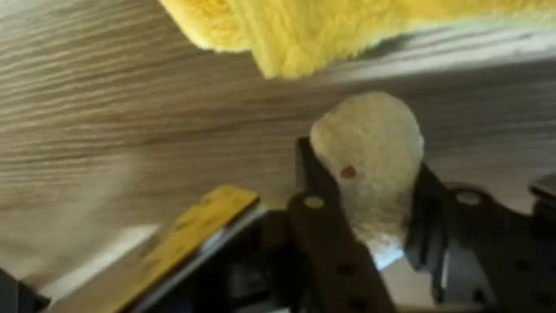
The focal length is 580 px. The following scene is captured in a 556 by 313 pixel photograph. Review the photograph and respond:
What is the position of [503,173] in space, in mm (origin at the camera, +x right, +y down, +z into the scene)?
(82, 6, 213)

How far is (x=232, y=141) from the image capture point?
0.232 metres

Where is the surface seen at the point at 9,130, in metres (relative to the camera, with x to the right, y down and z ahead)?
(-0.124, -0.012, 0.268)

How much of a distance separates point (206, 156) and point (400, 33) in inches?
4.51

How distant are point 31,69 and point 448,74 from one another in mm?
157

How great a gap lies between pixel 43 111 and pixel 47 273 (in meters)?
0.178

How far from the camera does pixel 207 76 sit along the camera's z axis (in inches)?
8.04

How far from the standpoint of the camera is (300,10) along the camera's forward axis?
147 mm

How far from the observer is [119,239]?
1.073 ft

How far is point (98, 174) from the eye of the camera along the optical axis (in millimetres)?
278

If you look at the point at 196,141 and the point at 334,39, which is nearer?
the point at 334,39

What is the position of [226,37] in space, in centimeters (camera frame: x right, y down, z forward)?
(-1.5, -3.4, 16.1)

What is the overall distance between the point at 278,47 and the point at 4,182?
21.6cm

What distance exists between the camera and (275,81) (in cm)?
19.8

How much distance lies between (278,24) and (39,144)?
0.166 metres

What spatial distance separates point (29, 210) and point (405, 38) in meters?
0.244

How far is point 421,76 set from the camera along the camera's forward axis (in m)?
0.182

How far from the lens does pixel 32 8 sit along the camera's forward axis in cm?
19.7

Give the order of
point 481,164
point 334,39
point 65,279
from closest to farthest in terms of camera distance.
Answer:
point 334,39 < point 481,164 < point 65,279

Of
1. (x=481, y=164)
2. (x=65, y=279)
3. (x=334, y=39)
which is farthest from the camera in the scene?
(x=65, y=279)

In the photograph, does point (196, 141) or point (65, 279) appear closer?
point (196, 141)

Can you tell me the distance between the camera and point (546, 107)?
182mm
